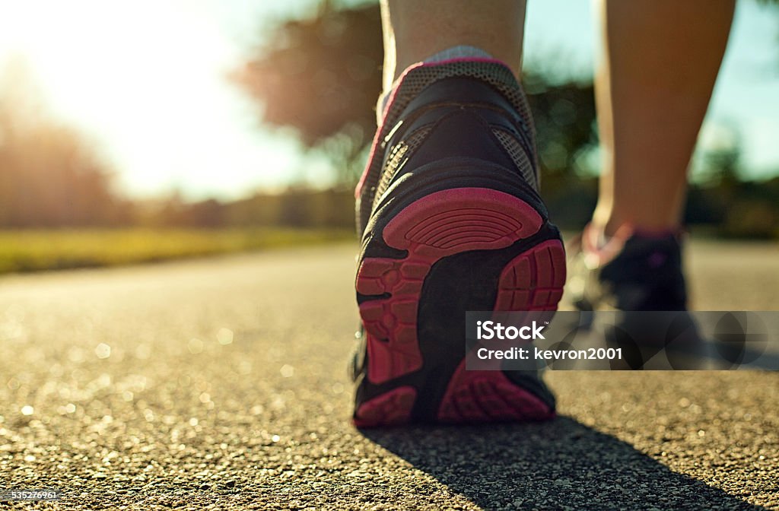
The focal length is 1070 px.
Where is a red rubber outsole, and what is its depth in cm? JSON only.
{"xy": [406, 284], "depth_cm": 40.9}
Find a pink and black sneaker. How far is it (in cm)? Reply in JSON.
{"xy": [449, 246], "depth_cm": 40.3}
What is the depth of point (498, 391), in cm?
44.3
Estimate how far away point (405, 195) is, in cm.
40.0
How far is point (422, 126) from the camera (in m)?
0.418
